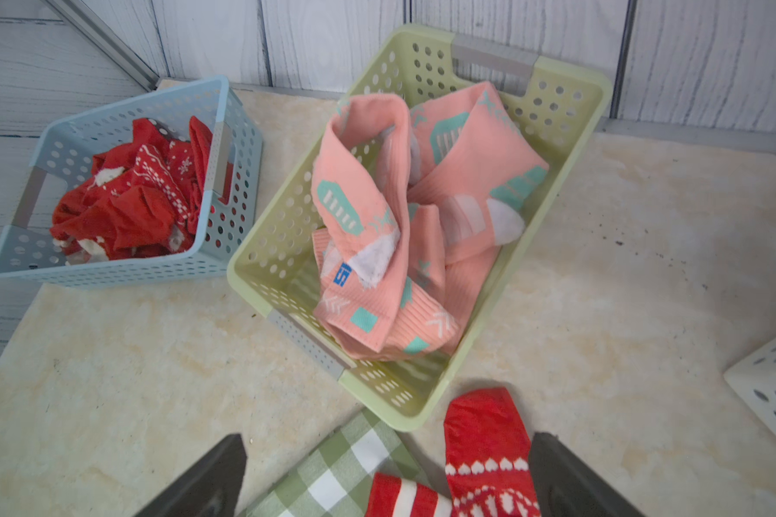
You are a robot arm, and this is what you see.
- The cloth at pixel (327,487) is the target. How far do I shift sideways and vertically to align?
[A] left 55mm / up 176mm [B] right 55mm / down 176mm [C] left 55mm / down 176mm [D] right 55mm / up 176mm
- C
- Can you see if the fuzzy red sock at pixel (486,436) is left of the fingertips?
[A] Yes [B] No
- B
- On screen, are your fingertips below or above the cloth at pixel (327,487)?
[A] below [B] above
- B
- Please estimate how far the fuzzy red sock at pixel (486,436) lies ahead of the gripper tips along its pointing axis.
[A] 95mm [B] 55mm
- A
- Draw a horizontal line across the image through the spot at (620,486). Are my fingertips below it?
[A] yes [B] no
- B
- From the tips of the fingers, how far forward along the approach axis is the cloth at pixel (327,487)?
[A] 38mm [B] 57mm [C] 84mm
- C
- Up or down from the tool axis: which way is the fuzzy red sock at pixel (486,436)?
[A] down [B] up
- A
